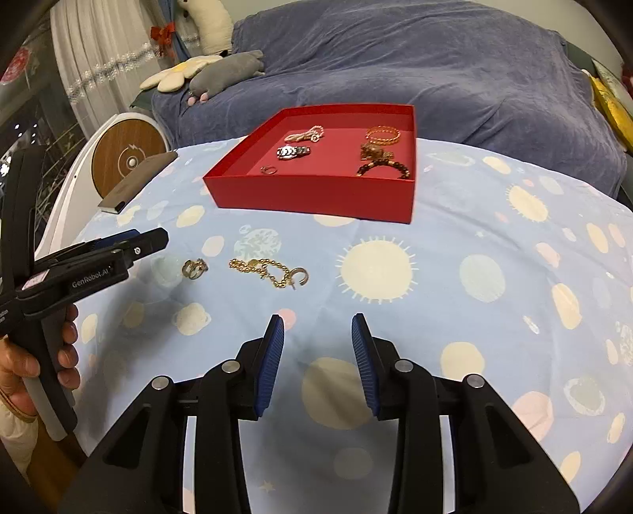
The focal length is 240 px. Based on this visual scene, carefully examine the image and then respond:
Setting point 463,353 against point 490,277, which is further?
point 490,277

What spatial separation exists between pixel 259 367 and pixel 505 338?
176 mm

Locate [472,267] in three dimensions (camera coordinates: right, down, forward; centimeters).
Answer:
(13.7, 0.9, 18.3)

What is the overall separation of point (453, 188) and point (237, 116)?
3.043 feet

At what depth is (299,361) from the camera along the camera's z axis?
0.161m

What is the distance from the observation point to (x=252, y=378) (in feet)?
0.241

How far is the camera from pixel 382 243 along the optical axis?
21.7 cm

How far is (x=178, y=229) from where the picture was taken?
29.0cm

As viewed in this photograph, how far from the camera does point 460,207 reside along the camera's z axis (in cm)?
22.7

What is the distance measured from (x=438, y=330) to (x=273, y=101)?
3.051 feet

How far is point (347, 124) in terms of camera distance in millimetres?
385

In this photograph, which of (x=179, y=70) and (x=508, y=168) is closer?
(x=508, y=168)

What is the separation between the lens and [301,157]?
0.346 m

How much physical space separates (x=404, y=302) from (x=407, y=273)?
2.8cm

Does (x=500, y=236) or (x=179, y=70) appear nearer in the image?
(x=500, y=236)

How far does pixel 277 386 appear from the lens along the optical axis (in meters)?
0.151

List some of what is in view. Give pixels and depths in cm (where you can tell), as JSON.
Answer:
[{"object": "gold chain bracelet", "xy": [273, 272]}, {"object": "red tray", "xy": [312, 193], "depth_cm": 23.3}]

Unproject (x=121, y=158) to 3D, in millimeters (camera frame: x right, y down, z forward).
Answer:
(-916, -460, 794)
